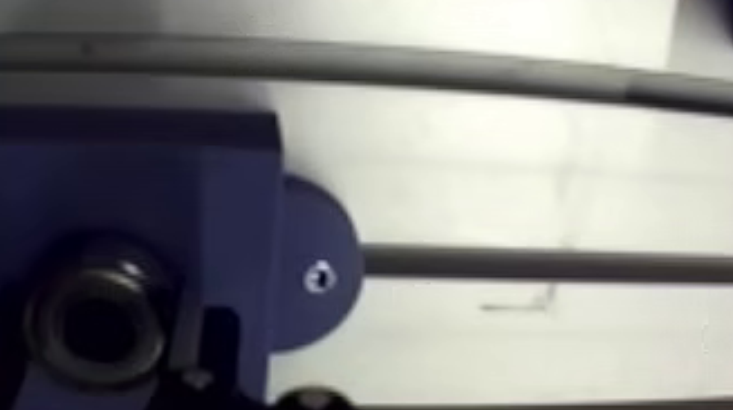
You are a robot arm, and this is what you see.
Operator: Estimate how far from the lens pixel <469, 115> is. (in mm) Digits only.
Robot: 204
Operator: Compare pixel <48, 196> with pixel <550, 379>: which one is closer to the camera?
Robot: pixel <48, 196>
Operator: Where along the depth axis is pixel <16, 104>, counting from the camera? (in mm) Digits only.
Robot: 186
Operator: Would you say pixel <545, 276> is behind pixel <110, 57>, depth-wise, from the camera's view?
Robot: Yes.
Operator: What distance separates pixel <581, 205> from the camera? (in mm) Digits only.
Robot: 219
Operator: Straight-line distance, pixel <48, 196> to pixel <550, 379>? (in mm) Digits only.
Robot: 147
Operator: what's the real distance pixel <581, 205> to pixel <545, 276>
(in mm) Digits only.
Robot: 23
